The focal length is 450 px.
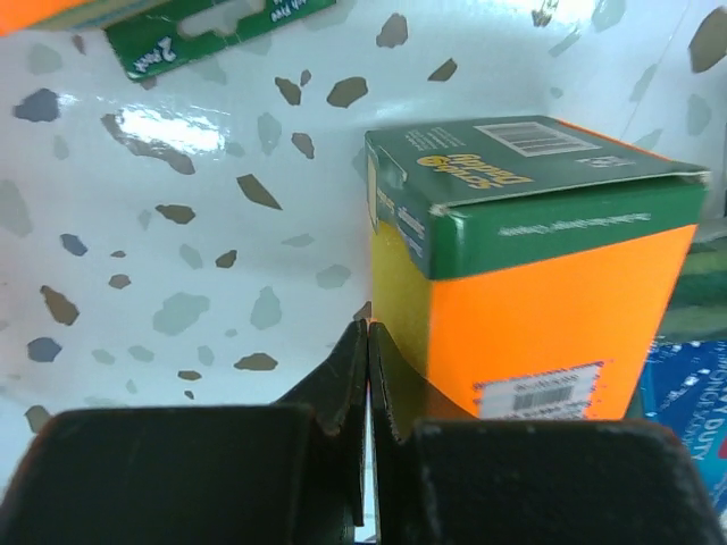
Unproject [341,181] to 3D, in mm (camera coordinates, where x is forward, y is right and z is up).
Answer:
(162, -11, 36)

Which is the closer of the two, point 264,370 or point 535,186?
point 535,186

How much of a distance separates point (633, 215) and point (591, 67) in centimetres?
7.9

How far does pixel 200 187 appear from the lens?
0.16 m

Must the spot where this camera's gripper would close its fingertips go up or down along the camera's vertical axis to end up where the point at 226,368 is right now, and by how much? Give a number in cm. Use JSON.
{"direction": "down", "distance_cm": 2.3}

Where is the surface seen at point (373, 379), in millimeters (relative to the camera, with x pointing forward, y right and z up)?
(96, 0, -22)

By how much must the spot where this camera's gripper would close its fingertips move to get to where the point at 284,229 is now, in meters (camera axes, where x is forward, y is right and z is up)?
(0.021, -0.032, 0.037)

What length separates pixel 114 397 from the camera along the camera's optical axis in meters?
0.21

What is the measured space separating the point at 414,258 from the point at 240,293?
10.1cm

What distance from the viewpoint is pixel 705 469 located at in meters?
0.16

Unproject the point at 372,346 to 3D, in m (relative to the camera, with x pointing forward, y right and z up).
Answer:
(0.120, 0.000, -0.018)

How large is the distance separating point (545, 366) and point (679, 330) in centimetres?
5.1

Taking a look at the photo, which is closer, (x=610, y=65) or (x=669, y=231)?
(x=669, y=231)

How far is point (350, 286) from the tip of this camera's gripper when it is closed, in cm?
4.0

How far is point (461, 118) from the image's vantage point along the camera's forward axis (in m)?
0.15

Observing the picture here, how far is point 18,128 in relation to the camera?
0.14 m

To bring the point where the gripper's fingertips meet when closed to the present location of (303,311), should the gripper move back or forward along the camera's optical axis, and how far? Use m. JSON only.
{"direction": "forward", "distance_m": 0.041}

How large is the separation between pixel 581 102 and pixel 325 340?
0.14m

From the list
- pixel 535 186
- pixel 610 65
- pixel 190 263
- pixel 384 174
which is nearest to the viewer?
pixel 535 186

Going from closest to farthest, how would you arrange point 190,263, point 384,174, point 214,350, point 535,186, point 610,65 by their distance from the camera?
point 535,186, point 384,174, point 610,65, point 190,263, point 214,350

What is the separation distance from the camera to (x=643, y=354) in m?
0.12

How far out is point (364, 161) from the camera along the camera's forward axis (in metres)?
0.16

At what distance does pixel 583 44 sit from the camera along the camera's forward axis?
5.72 inches

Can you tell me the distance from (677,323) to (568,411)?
4.5 centimetres

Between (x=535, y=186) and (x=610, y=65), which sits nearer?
(x=535, y=186)

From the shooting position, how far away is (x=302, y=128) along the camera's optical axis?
0.15 metres

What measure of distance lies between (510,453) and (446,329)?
0.07 metres
